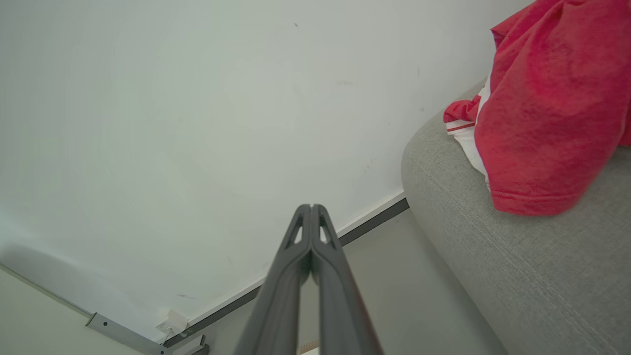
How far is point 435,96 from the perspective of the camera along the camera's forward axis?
63.3cm

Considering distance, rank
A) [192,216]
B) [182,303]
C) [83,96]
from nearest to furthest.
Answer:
[83,96]
[192,216]
[182,303]

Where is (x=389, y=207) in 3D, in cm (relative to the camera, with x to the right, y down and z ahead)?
(23.1, 9.4, 76.0)

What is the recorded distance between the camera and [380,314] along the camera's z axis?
57.5 cm

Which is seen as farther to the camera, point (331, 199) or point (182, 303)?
point (182, 303)

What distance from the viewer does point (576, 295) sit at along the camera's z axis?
0.15m

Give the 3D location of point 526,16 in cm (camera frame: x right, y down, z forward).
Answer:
(17.8, -13.7, 20.4)

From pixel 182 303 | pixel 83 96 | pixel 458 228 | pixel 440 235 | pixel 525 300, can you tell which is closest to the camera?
pixel 525 300

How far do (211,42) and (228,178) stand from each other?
336mm

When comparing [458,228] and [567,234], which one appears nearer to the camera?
[567,234]

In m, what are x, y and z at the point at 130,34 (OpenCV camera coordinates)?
(-0.402, -0.311, 0.528)

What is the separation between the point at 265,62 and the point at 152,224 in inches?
23.48

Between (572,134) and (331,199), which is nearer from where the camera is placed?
(572,134)

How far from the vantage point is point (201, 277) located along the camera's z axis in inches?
33.61

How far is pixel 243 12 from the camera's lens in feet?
1.74

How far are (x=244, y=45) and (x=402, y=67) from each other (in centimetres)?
36.8

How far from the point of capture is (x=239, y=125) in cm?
63.1

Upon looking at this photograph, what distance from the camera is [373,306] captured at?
60.3cm

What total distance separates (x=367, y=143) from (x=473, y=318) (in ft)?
1.54

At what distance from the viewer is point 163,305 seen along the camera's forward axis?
0.91 m

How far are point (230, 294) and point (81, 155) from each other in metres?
0.65

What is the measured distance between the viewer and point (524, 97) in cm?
17.9

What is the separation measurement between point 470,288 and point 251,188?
22.95 inches
